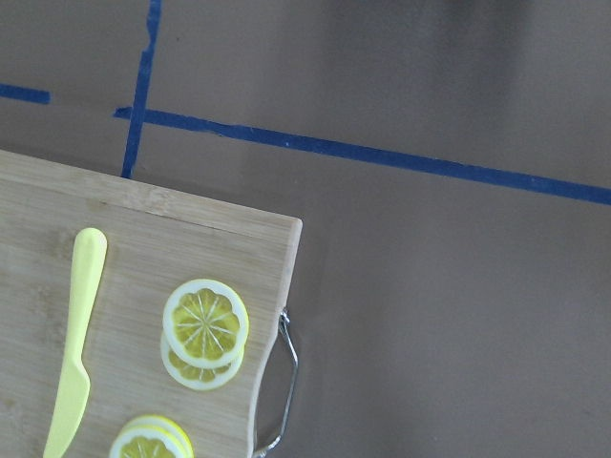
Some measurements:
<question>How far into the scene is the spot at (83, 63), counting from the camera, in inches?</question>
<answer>13in.</answer>
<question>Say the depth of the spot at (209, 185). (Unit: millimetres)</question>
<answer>326mm.</answer>
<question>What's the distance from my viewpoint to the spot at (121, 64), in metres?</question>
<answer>0.33m.</answer>
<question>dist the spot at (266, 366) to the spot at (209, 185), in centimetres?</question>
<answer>14cm.</answer>
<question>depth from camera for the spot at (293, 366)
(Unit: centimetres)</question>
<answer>32cm.</answer>
